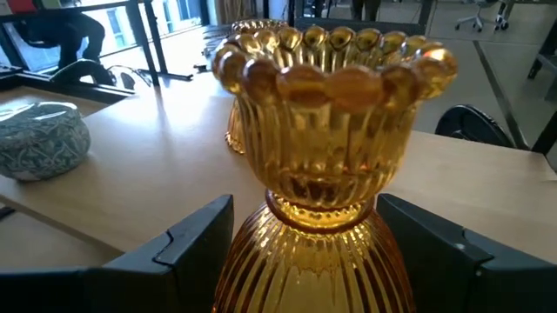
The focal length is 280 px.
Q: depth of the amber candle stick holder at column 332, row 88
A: About 0.053m.
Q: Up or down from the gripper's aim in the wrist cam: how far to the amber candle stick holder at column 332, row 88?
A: Up 0.049m.
